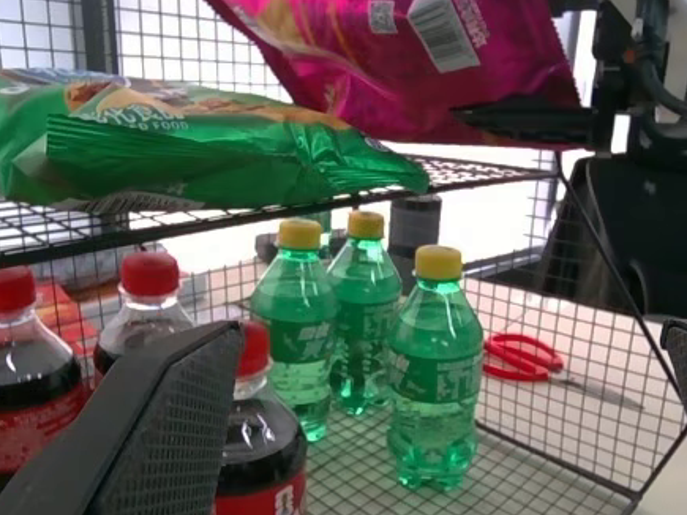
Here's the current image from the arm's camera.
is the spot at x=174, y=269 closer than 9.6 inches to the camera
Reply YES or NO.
NO.
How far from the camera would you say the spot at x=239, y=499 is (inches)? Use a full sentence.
Relative to the camera, the spot at x=239, y=499 sits at a depth of 9.9 inches.
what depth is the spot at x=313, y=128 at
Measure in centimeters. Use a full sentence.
Along the camera's viewing axis, the spot at x=313, y=128 is 22.9 centimeters out.
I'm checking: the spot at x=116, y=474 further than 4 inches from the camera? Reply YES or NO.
NO.
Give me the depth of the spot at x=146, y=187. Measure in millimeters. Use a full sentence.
Along the camera's viewing axis, the spot at x=146, y=187 is 191 millimeters out.
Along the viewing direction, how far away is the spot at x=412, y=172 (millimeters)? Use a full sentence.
From the lens, the spot at x=412, y=172 is about 250 millimeters away.
